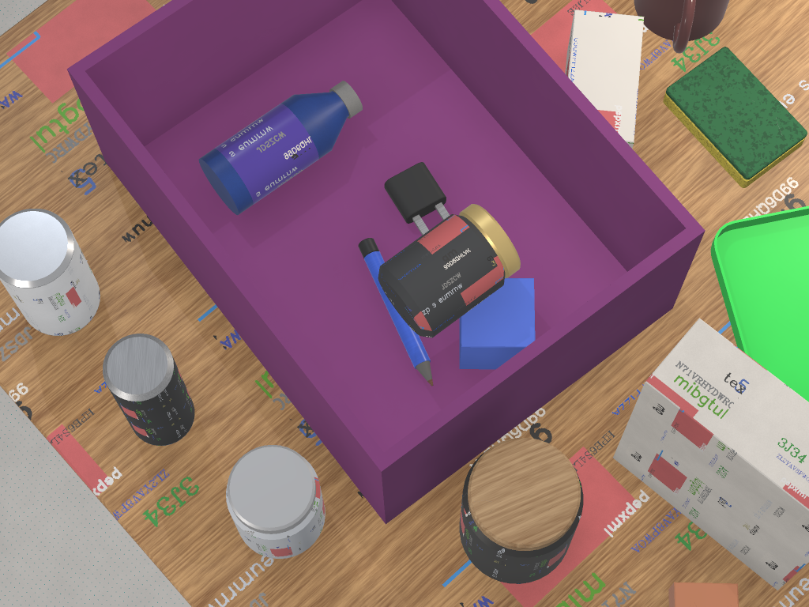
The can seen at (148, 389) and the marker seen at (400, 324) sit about 0.24 m from each other.
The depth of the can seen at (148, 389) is 1.25 m.
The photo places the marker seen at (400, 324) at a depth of 1.39 m.
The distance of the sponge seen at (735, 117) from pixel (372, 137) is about 0.31 m.
